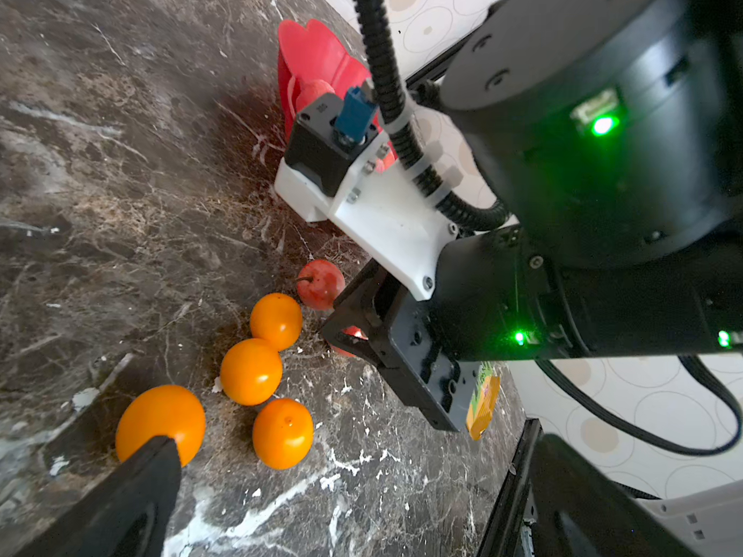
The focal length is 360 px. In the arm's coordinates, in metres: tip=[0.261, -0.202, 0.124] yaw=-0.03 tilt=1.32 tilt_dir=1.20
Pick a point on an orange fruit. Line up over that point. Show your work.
Orange fruit: pixel (159, 423)
Going straight down, the gripper lands at: (132, 492)
Offset right in the picture ≈ -0.011 m (as if seen from straight overhead; perspective puts the point's pixel right of the landing spot)
Offset up in the picture ≈ 0.020 m
Picture right, in the arm's axes = (cos(yaw), sin(yaw)) = (cos(-0.03), sin(-0.03)) = (1.000, -0.030)
Picture up, in the arm's axes = (-sin(yaw), cos(yaw)) = (0.030, 1.000)
Move = offset right × picture right + offset up × picture up = -0.011 × (1.000, -0.030) + 0.020 × (0.030, 1.000) = (-0.010, 0.020) m
Goal = tip + move = (0.261, -0.202) + (-0.010, 0.020) = (0.251, -0.182) m
Distance to move = √((-0.010)² + 0.020²) = 0.022 m
Already lined up (within 0.02 m)? 0.022 ≥ 0.02, so no
